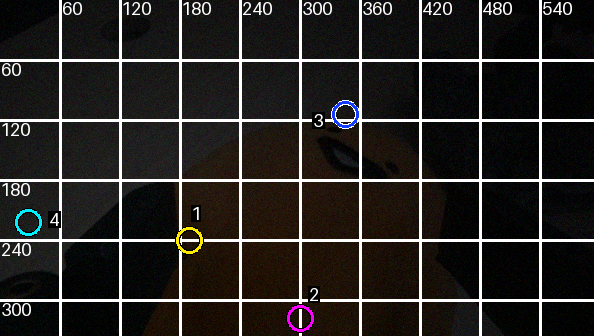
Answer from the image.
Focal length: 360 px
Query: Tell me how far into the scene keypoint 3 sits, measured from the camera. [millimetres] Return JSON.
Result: {"value_mm": 294}
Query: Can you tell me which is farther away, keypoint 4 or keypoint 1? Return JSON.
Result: {"value": "keypoint 4"}
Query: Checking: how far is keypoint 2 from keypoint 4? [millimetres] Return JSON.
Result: {"value_mm": 227}
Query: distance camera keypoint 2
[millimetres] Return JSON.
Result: {"value_mm": 79}
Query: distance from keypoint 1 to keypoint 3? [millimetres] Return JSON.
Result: {"value_mm": 223}
